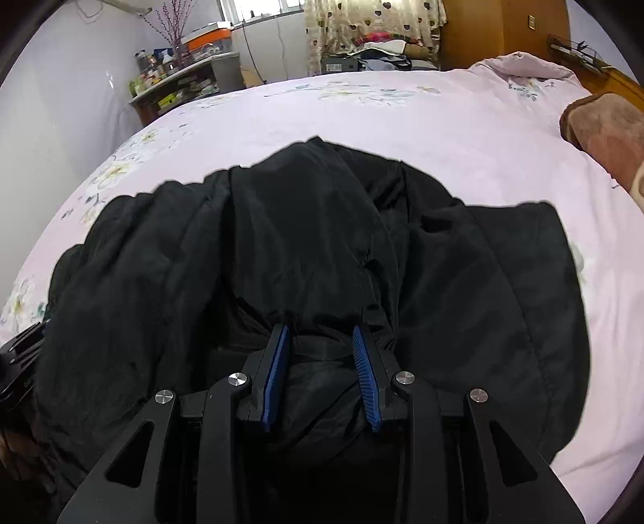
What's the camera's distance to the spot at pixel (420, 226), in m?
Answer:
0.156 m.
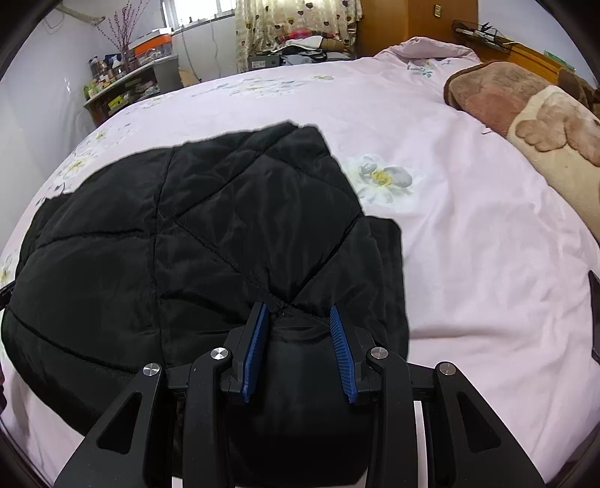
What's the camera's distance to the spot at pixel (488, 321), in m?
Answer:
0.132 m.
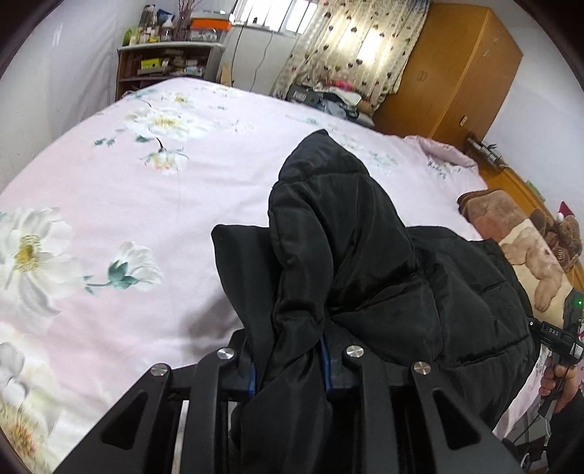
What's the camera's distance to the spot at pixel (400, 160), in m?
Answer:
0.836 m.
